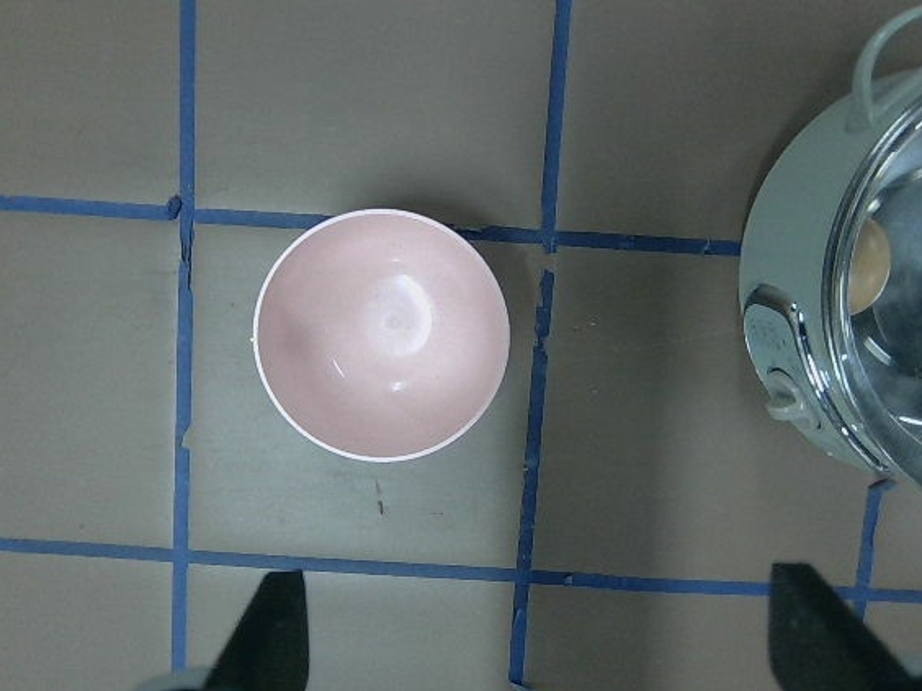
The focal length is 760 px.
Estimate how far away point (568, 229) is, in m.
0.50
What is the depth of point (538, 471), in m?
0.52
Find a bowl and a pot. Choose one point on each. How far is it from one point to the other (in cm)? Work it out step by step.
Bowl: pixel (380, 338), depth ≈ 50.3 cm
Pot: pixel (867, 280), depth ≈ 43.0 cm
Difference in the image plane ≈ 28.9 cm
Depth difference = 50.3 - 43.0 = 7.3 cm
Distance = √(difference in the image plane² + depth difference²) = √(28.9² + 7.3²) = 29.8 cm
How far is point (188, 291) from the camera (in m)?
0.51
